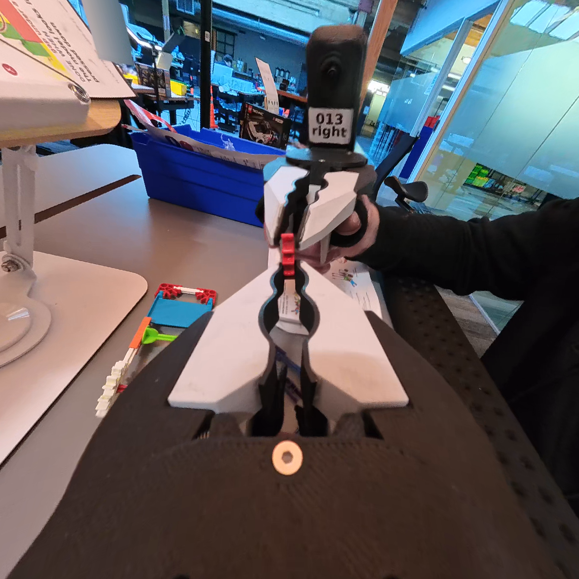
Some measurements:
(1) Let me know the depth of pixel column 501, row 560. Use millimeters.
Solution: About 38 millimeters.
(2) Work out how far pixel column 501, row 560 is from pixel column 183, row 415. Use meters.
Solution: They're about 0.064 meters apart.
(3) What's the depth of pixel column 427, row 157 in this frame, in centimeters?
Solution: It's about 378.6 centimeters away.
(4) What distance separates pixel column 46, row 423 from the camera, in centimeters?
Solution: 16.9 centimeters.
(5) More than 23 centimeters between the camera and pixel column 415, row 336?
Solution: yes
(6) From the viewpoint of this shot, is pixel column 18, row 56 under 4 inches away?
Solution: no
